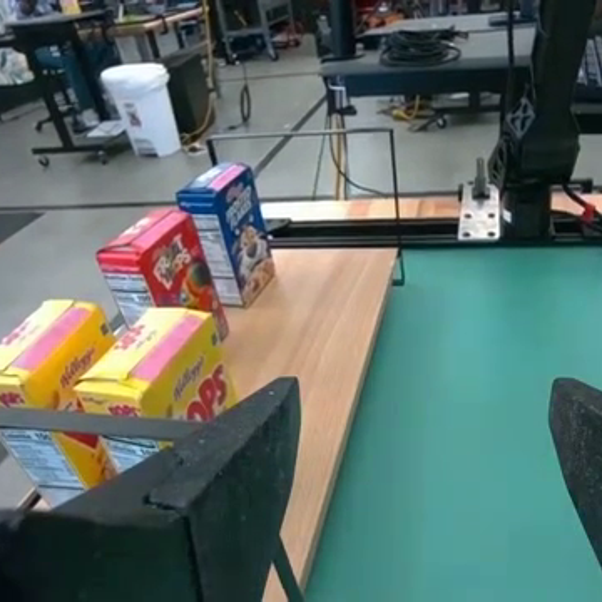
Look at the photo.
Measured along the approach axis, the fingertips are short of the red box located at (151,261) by 11.4 inches.
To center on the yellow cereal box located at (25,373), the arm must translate left.
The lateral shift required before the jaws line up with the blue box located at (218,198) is 6.0 inches to the left.
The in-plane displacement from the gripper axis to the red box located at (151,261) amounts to 7.0 inches to the left and 2.0 inches down.
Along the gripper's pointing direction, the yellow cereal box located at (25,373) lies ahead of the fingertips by 6.1 inches.
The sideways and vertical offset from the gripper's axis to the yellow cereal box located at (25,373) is 7.6 inches to the left and 2.9 inches down.
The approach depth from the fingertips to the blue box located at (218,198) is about 15.1 inches.
